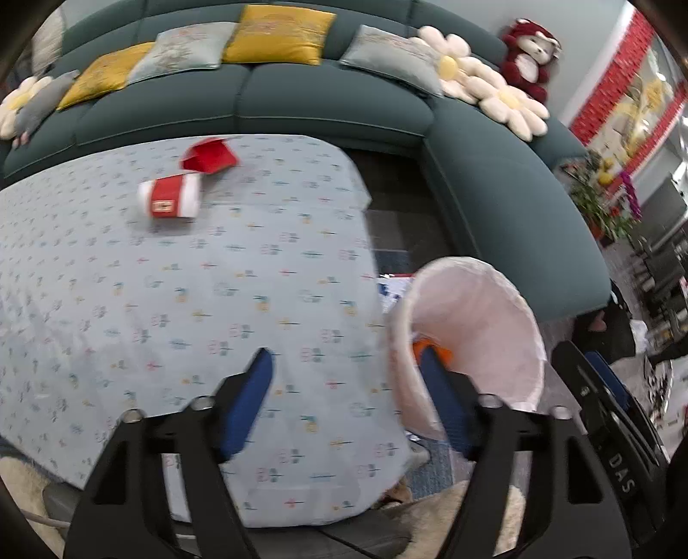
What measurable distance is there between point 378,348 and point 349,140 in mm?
832

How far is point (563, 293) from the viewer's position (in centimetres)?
53.2

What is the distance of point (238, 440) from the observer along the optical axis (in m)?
0.068

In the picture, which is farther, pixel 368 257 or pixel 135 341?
pixel 368 257

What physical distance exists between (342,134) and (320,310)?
30.06 inches

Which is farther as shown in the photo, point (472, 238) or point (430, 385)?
point (472, 238)

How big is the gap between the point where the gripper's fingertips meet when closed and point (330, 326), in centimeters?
15.4

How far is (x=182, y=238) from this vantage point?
292 mm

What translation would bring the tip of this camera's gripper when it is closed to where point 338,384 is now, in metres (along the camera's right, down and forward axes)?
(-0.007, 0.072, 0.123)

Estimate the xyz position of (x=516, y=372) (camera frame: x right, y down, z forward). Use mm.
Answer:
(267, 145, 333)

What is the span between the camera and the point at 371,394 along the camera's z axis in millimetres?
255

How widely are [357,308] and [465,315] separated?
0.238 metres

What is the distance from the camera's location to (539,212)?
24.73 inches

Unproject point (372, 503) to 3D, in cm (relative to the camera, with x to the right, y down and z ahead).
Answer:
(2.8, 22.8, 19.7)

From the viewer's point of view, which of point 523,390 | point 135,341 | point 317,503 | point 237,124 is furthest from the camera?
point 237,124

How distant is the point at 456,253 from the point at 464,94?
837 millimetres

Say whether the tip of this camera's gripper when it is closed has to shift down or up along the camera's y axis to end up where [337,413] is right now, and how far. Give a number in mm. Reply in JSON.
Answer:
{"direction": "down", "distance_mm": 97}

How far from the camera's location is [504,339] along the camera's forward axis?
376 mm

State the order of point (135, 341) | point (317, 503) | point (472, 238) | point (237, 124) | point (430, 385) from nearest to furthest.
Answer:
1. point (430, 385)
2. point (317, 503)
3. point (135, 341)
4. point (472, 238)
5. point (237, 124)

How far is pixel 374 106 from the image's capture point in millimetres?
763

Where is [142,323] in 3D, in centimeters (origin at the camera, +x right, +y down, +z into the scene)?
(-22.5, 4.9, 22.8)

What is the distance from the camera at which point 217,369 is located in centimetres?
23.2

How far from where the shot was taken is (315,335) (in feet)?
0.901

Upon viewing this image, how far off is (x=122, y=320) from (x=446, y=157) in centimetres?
90.2

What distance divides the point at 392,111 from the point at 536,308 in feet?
2.509

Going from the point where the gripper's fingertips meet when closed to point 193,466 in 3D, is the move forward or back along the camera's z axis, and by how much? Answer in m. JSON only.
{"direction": "back", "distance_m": 0.084}
